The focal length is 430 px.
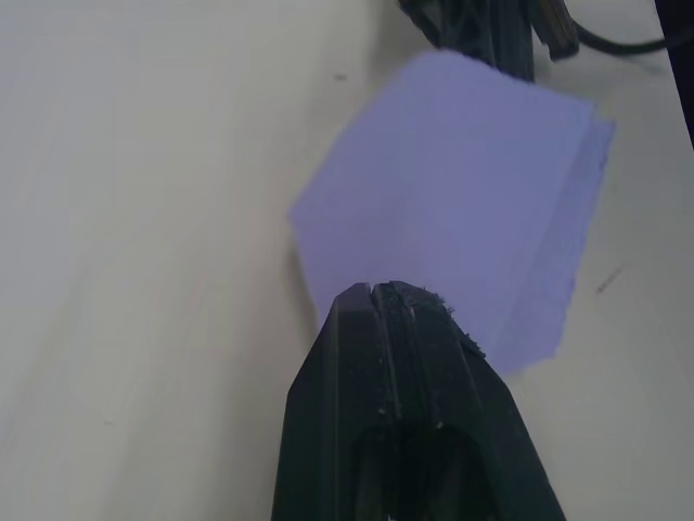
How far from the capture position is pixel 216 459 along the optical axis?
133 mm

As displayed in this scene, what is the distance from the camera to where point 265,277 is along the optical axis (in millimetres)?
164

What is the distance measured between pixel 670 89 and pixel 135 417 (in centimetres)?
28.1

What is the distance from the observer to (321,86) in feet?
0.75

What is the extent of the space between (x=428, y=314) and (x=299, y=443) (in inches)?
1.11

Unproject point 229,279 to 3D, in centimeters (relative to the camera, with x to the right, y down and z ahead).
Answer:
(-4.6, 0.8, 16.7)

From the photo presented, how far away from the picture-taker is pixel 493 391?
63 millimetres

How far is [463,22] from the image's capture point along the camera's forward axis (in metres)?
0.16

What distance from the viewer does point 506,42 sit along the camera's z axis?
0.16 m

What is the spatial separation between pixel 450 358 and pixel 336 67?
0.698ft

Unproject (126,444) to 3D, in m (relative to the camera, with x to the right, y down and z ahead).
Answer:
(-0.073, 0.061, 0.139)

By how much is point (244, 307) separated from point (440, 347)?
0.358 feet

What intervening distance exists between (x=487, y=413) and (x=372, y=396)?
16 mm

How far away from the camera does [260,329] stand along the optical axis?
0.15m

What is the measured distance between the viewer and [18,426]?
5.75 inches

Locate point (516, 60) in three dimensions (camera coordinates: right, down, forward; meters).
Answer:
(0.063, -0.074, 0.156)

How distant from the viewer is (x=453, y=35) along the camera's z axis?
0.16m
